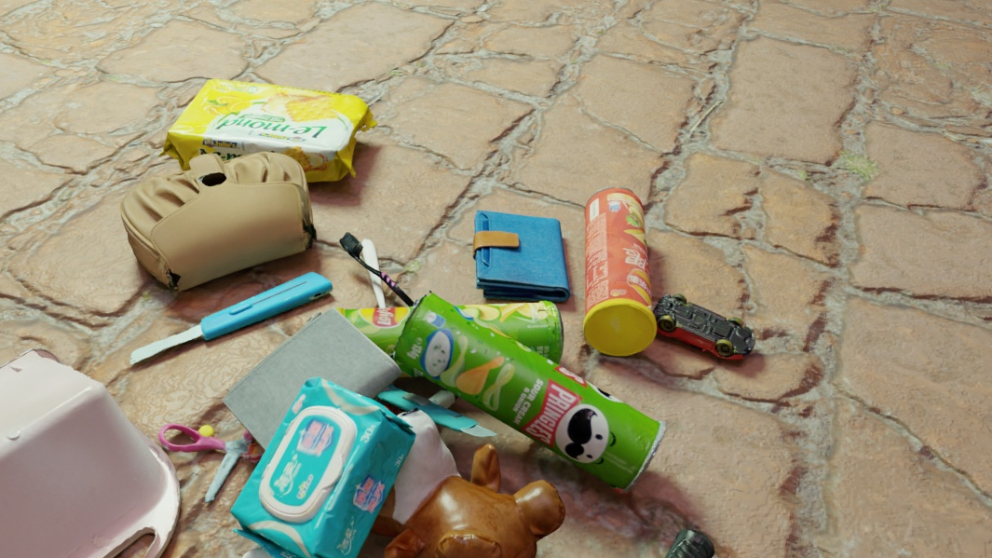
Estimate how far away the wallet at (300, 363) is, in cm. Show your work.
Edges: (250, 434), (367, 336)
Real size ≈ 13.2 cm
Size in pixels = √((367 − 250)² + (434 − 336)²) = 153 px
Focal length ≈ 850 px
Distance = focal length × real size / size in pixels = 850 × 13.2 / 153 = 73.3 cm
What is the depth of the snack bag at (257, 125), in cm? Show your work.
Edges: (170, 127), (355, 147)
Real size ≈ 23.8 cm
Size in pixels = √((355 − 170)² + (147 − 127)²) = 186 px
Distance = focal length × real size / size in pixels = 850 × 23.8 / 186 = 108.8 cm
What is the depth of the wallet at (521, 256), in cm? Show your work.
Edges: (473, 256), (565, 256)
Real size ≈ 10.2 cm
Size in pixels = 565 − 473 = 92 px
Distance = focal length × real size / size in pixels = 850 × 10.2 / 92 = 94.2 cm
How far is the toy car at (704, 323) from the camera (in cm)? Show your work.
Edges: (653, 308), (754, 347)
Real size ≈ 11.1 cm
Size in pixels = √((754 − 653)² + (347 − 308)²) = 108 px
Distance = focal length × real size / size in pixels = 850 × 11.1 / 108 = 87.4 cm
